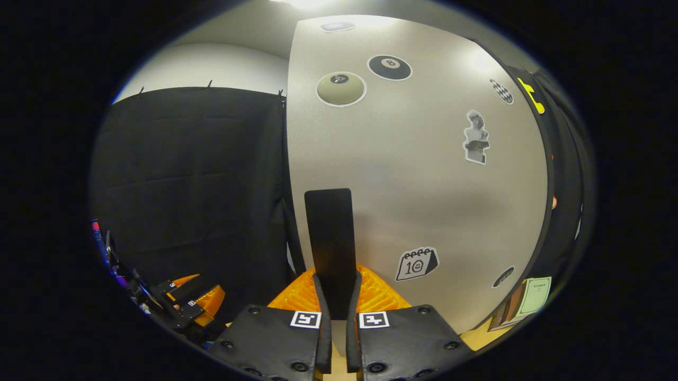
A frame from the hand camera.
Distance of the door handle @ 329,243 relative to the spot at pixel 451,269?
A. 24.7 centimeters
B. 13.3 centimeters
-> B
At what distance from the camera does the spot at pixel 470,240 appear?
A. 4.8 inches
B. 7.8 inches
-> A
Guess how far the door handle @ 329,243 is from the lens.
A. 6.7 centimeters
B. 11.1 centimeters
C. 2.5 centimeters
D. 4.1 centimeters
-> B
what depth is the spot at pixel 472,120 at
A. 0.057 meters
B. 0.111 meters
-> B
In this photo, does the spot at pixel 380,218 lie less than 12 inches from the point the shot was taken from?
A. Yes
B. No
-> A
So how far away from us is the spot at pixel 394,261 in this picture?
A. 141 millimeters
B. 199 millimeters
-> A
